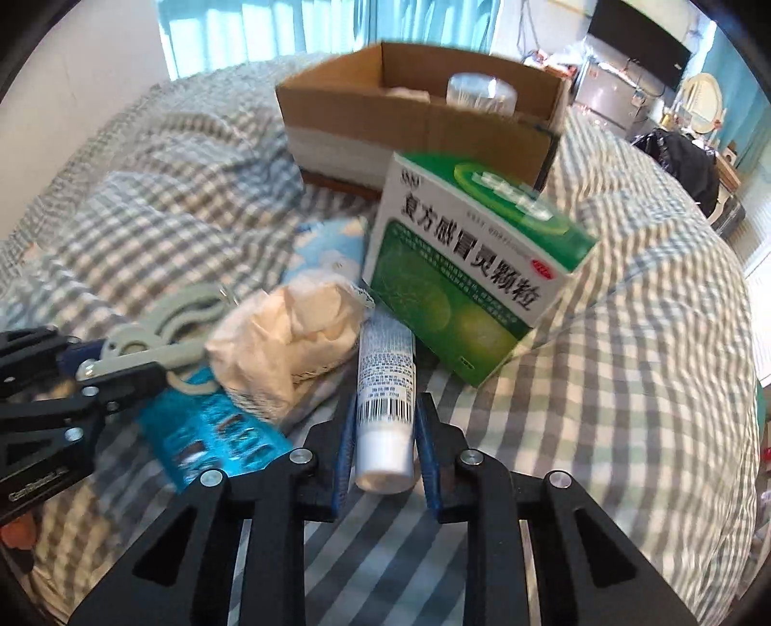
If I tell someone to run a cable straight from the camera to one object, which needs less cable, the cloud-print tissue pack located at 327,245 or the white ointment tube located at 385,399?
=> the white ointment tube
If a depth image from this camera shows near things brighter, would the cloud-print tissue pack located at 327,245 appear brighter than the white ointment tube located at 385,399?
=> no
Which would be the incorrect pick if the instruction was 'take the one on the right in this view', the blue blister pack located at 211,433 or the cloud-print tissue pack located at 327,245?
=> the blue blister pack
